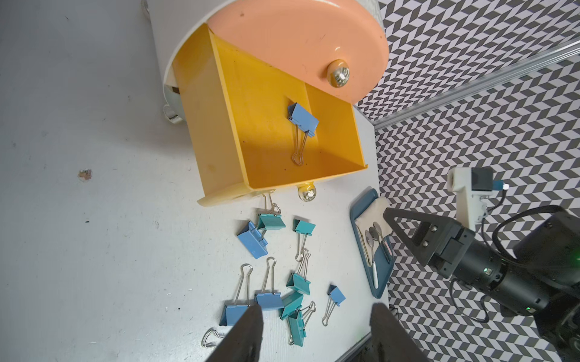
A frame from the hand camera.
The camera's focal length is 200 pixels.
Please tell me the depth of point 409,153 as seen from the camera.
82.9 centimetres

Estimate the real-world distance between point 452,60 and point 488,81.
17.5 centimetres

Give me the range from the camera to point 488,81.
67.3 centimetres

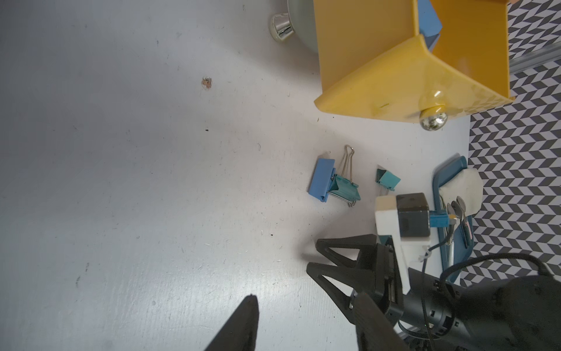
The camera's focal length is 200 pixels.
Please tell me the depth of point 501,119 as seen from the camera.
65.9 centimetres

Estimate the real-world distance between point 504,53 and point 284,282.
35.6 centimetres

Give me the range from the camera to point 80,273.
15.0 centimetres

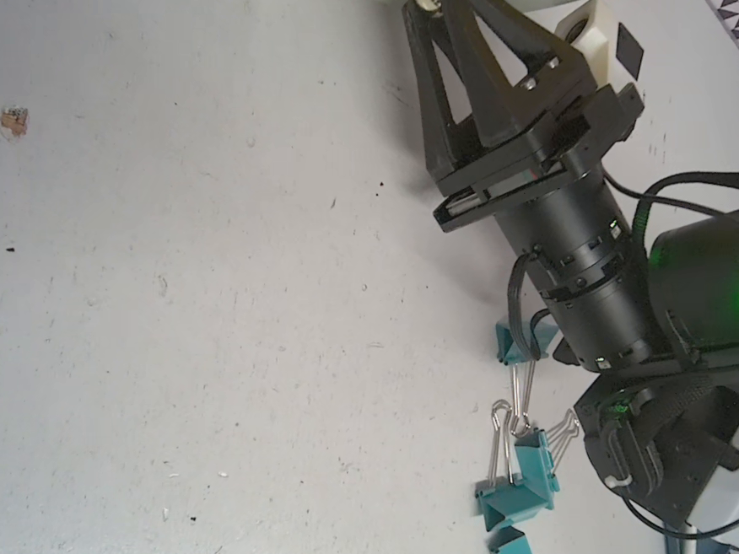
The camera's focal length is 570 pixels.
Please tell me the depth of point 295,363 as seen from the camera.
29.7 centimetres

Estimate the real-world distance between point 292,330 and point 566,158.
15.4 centimetres

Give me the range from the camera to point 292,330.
29.7 centimetres

